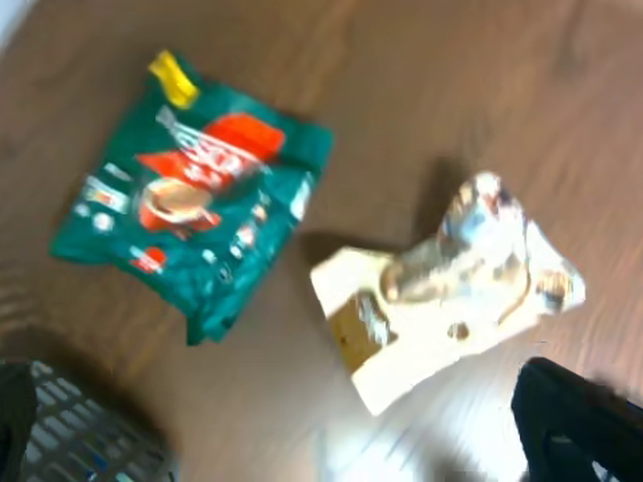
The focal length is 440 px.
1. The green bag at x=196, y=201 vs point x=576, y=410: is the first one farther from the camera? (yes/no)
yes
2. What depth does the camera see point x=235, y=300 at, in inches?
15.1
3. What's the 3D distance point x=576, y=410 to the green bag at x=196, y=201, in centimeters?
33.4
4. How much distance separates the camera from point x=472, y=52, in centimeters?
46.3
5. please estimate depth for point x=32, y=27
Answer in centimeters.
46.4
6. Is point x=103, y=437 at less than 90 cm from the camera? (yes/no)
yes
